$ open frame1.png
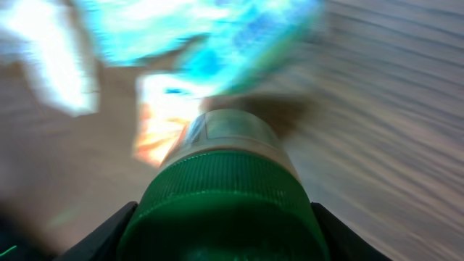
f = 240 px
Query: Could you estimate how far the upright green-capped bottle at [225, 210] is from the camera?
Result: 6.3cm.
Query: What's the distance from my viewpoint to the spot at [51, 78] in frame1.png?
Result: 21.8cm.
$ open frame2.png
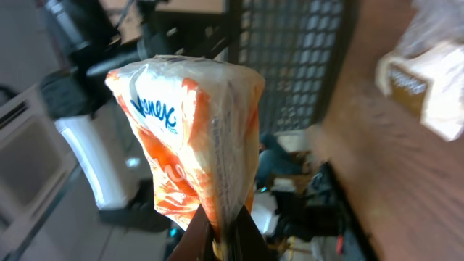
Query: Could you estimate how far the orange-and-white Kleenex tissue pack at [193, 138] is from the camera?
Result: 5.9cm.
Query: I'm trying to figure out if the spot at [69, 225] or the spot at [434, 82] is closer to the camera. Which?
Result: The spot at [434, 82].
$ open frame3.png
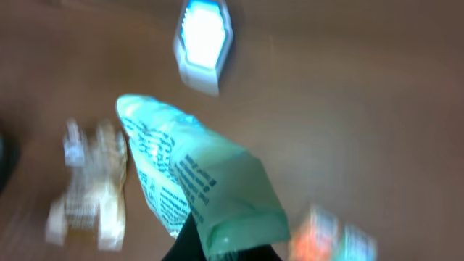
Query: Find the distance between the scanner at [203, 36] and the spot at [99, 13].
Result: 37.2cm.
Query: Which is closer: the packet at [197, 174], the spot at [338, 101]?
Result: The packet at [197, 174].
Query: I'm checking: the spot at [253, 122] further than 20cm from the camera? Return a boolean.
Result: True
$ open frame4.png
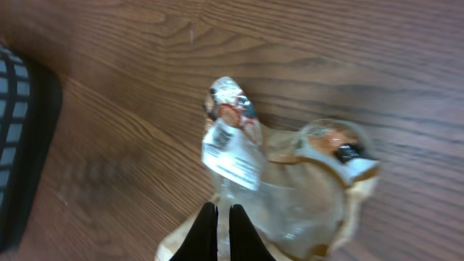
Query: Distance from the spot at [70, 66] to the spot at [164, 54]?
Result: 18.5cm.
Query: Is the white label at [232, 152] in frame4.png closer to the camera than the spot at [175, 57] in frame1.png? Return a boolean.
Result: True
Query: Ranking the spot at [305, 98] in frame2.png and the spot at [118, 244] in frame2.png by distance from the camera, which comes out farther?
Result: The spot at [118, 244] in frame2.png.
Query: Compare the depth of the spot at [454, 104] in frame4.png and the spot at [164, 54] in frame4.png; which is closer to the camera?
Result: The spot at [454, 104] in frame4.png.
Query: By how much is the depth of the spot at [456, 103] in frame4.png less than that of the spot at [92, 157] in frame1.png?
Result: 10.3cm.
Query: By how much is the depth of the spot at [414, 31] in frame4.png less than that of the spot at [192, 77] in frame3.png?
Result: 30.1cm.
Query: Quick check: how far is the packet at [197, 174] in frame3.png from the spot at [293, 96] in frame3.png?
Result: 41.1cm.
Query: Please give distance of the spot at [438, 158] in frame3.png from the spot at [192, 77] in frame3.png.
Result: 45.0cm.
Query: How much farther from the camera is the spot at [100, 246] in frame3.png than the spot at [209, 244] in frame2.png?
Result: 37.4cm.
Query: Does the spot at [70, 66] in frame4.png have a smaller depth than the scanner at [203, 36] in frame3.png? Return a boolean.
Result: True
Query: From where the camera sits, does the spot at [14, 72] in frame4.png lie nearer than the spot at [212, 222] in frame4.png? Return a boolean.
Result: False
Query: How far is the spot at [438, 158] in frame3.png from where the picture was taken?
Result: 38.4cm.
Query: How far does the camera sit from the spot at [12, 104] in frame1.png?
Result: 28.1cm.
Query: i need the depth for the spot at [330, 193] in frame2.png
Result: 51.4cm.
